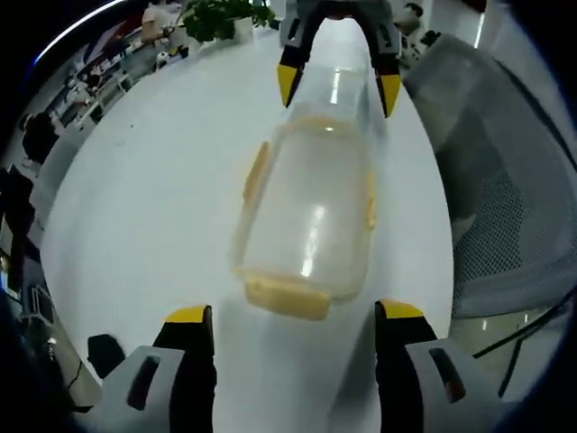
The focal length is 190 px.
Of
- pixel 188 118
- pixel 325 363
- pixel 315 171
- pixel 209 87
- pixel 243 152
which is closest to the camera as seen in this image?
pixel 325 363

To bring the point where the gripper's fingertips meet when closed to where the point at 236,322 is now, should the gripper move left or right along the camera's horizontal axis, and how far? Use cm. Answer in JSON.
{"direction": "left", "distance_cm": 4.4}

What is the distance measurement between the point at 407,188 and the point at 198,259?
21.8cm

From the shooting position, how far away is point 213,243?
0.165 metres

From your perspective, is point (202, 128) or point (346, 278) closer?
point (346, 278)

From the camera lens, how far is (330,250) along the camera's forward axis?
153 mm

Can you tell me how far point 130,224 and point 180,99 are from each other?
29.6cm

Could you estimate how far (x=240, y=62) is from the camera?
360 millimetres

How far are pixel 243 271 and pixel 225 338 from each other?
0.204 feet

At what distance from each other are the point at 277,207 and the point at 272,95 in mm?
205

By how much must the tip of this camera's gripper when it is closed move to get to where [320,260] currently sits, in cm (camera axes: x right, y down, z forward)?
(2.4, -1.6, 2.7)

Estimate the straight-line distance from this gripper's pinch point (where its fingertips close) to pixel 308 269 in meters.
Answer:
0.030

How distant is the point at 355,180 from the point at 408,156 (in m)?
0.085

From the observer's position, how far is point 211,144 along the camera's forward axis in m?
0.221

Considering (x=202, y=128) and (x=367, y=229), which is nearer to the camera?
(x=367, y=229)

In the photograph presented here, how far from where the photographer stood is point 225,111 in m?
0.252

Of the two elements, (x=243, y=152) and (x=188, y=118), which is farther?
(x=188, y=118)

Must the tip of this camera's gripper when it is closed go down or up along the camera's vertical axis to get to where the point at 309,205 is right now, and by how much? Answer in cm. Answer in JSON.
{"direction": "up", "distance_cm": 6.2}

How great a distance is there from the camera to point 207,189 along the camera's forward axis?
190mm

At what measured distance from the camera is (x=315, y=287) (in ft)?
0.465

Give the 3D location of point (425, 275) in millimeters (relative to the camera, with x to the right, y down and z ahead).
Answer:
(118, 51, 135)

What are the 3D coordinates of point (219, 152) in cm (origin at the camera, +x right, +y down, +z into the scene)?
(-9.0, -8.1, 21.3)

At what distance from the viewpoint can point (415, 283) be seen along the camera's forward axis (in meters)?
0.134

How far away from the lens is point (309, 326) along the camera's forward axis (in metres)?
0.130

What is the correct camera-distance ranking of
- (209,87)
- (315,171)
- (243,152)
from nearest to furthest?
1. (315,171)
2. (243,152)
3. (209,87)

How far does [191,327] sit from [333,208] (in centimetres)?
14.2

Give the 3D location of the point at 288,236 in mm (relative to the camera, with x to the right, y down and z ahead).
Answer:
(-4, 16, 161)
